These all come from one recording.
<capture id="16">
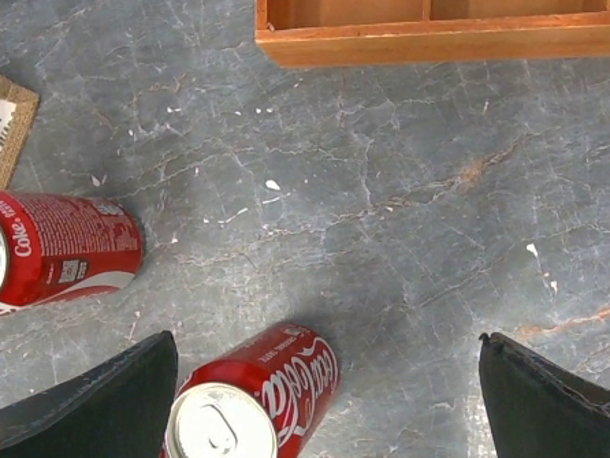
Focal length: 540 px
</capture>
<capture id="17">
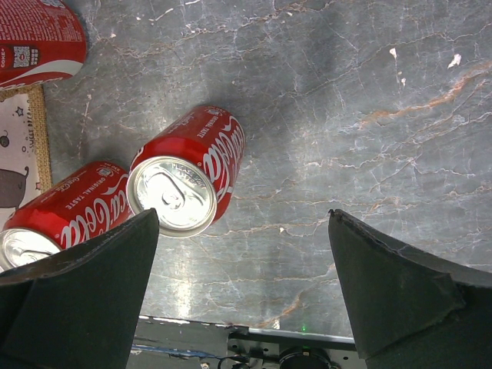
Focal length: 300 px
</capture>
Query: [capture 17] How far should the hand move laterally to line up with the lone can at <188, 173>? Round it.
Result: Left by 3 cm
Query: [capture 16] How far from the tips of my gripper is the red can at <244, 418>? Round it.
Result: 10 cm
